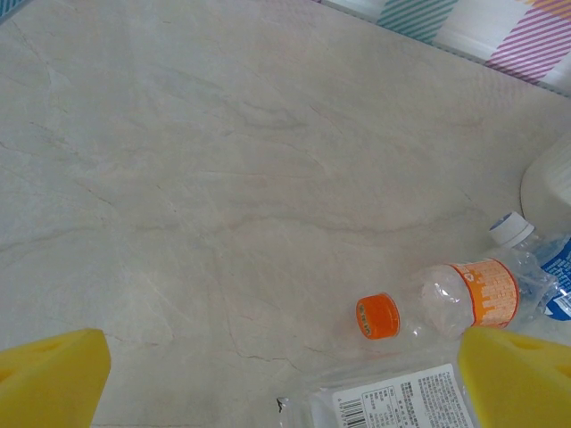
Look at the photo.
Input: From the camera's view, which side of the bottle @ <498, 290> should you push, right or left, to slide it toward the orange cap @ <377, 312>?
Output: right
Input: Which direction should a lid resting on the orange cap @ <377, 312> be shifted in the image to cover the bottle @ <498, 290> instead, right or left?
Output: right
